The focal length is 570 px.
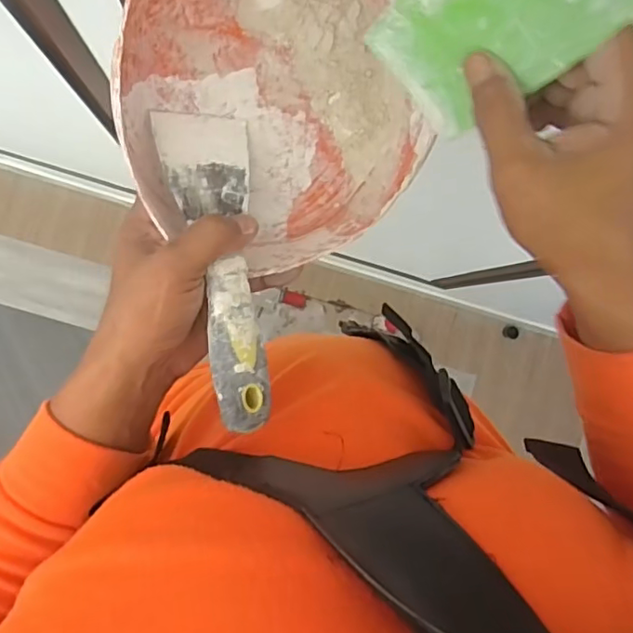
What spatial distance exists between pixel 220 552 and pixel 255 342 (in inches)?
4.62

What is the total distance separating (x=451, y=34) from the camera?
0.905ft

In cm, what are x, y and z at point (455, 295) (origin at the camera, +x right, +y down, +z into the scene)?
(54.5, -8.7, 223.8)

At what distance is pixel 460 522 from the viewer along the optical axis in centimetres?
25.5

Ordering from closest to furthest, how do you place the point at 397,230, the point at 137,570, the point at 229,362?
the point at 137,570, the point at 229,362, the point at 397,230

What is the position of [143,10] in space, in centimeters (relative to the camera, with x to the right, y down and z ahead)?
(-9.8, -17.4, 31.3)

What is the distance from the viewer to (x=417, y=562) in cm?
22.4

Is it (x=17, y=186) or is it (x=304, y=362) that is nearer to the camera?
(x=304, y=362)

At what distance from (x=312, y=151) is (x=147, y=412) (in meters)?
0.202

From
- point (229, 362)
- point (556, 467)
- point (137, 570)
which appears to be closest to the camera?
point (137, 570)

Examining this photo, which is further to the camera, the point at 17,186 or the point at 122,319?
the point at 17,186

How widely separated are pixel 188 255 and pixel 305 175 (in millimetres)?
123

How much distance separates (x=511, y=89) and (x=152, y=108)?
202mm

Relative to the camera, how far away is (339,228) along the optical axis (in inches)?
15.05

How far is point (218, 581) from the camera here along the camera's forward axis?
21.9cm

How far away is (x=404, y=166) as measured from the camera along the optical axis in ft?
1.236

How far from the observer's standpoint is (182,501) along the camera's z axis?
0.262m

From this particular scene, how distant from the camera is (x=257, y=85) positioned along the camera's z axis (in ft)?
1.180

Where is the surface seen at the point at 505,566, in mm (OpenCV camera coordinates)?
(74, 98, 233)

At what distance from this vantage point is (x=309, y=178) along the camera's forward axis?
1.282ft

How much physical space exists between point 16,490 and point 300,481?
0.542ft

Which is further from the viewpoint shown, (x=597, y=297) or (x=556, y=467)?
(x=556, y=467)

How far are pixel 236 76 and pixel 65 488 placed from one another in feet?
0.868
